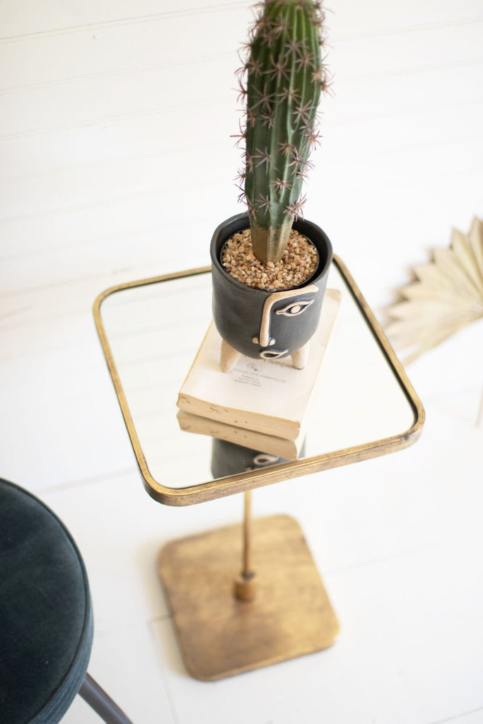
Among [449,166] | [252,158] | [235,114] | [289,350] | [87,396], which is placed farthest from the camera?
[87,396]

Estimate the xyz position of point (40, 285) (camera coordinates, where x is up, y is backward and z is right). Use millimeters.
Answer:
(140, -1118, -370)

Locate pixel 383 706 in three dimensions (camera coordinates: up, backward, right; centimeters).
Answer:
(-70, -123, 29)

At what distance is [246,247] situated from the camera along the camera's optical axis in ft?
2.56

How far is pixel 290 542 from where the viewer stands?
1446 mm

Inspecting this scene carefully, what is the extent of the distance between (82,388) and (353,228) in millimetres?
672

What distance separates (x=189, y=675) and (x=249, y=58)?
1.17 metres

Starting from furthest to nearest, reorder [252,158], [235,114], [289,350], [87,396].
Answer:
1. [87,396]
2. [235,114]
3. [289,350]
4. [252,158]

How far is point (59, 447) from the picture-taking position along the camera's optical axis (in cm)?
143

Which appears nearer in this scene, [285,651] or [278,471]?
[278,471]

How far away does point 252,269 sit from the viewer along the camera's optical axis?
2.47 feet

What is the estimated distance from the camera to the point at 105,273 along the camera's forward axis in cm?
113

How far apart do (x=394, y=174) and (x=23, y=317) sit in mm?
747

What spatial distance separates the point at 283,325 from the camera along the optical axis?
0.75 m

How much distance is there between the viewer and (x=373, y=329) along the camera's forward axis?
982 millimetres

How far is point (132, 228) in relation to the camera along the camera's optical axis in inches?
42.4

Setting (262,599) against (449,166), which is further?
(262,599)

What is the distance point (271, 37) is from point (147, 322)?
57 centimetres

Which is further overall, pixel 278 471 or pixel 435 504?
pixel 435 504

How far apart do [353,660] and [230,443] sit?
0.70 m

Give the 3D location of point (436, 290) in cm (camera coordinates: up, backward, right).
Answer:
(16, -133, 43)

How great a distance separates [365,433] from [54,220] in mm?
622

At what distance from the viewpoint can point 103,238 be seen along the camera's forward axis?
3.54ft
